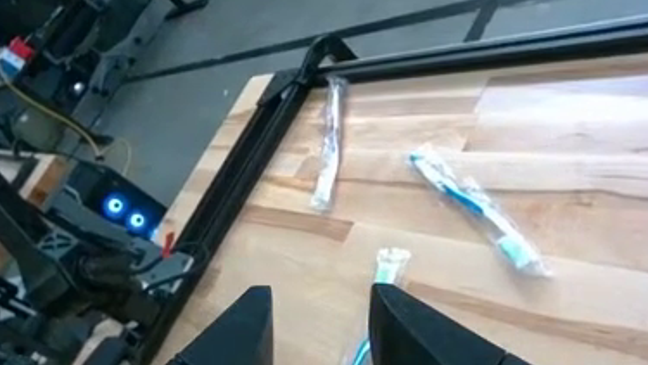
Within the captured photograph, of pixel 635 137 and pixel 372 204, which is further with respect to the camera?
pixel 372 204

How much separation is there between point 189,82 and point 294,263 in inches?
134.53

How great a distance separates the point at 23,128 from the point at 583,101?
462.5 centimetres

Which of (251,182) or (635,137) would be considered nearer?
(635,137)

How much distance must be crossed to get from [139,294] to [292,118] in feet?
0.994

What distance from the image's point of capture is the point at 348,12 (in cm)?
284.4

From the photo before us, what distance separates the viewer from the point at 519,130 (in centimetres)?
50.0

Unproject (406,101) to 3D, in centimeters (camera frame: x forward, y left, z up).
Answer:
(62.6, -8.8, 8.7)

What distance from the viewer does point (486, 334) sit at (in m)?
0.406

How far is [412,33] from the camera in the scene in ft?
7.769

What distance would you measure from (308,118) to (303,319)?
0.984 feet

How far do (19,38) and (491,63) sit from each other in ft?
12.828

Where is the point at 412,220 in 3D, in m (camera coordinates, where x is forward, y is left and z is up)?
(0.517, -0.078, -0.035)

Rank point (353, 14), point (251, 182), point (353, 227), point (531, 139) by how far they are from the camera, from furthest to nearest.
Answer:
point (353, 14), point (251, 182), point (353, 227), point (531, 139)

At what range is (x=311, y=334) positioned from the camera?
51.0 cm

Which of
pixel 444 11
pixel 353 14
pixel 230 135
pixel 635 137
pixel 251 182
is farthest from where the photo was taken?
pixel 353 14

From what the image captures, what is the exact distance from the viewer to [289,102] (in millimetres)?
758

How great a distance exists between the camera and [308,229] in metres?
0.607

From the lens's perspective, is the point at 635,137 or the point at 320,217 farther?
the point at 320,217

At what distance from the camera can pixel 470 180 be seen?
502 mm

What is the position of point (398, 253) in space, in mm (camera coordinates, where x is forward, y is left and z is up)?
(502, -64, -63)

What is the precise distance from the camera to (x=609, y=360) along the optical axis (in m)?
0.345

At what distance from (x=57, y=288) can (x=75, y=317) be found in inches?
2.39
